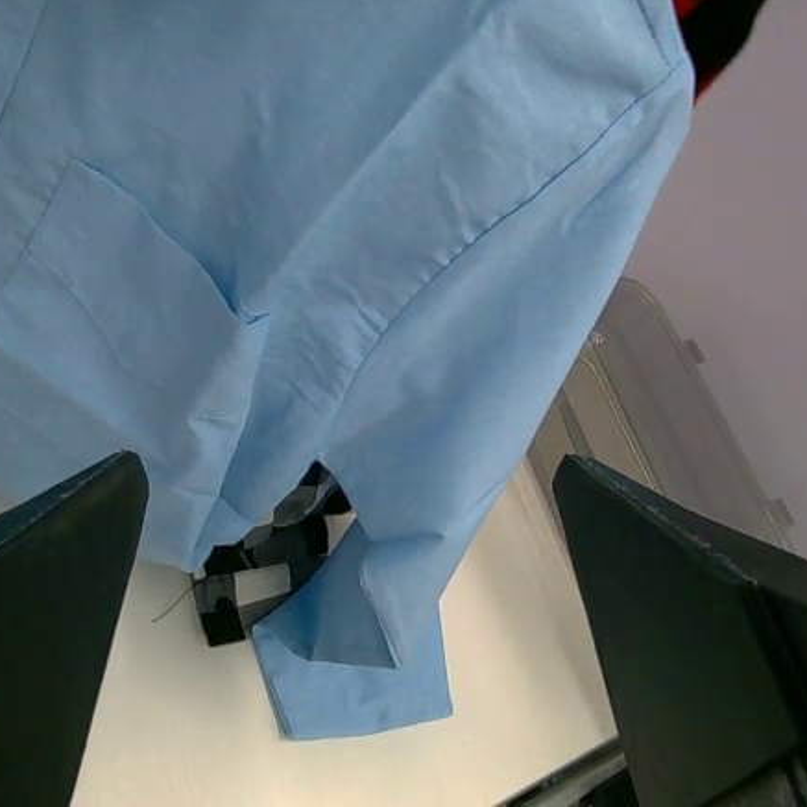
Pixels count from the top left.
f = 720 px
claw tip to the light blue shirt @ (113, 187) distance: 168 millimetres
